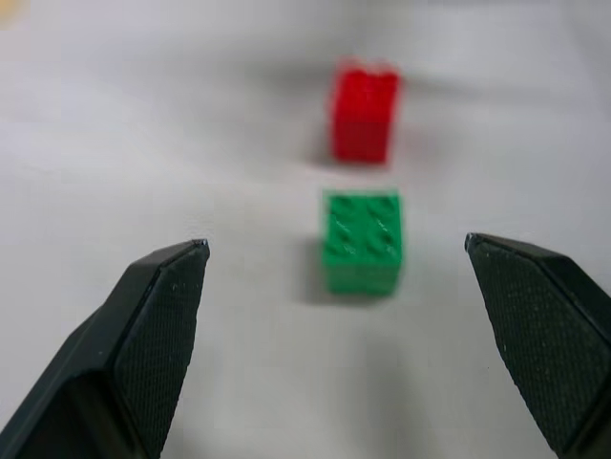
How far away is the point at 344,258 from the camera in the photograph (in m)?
0.142

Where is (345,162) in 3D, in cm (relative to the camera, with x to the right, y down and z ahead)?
(2.1, -3.7, 20.4)

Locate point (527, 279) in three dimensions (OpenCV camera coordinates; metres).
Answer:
(0.045, 0.010, 0.075)

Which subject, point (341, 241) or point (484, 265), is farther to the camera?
point (341, 241)

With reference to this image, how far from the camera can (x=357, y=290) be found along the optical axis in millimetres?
161

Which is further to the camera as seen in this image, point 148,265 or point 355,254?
point 355,254

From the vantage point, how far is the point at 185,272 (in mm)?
85

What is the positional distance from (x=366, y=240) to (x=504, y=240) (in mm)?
58

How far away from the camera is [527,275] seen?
0.075 meters

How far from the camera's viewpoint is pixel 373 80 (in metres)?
0.186

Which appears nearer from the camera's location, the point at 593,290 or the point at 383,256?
the point at 593,290

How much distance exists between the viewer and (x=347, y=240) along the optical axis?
0.145 m

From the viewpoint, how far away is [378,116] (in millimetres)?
177

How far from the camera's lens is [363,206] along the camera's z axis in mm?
149

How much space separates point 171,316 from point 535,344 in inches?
2.82

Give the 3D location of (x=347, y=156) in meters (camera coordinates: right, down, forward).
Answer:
(0.022, -0.040, 0.200)

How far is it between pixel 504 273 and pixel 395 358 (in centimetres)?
7.3

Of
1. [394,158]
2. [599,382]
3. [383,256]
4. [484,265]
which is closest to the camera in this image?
[599,382]

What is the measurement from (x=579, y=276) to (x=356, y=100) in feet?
0.446

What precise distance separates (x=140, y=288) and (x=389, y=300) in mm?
114

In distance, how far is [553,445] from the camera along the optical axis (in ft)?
0.224

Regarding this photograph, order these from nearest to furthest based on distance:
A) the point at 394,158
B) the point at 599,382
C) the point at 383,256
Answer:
the point at 599,382, the point at 383,256, the point at 394,158
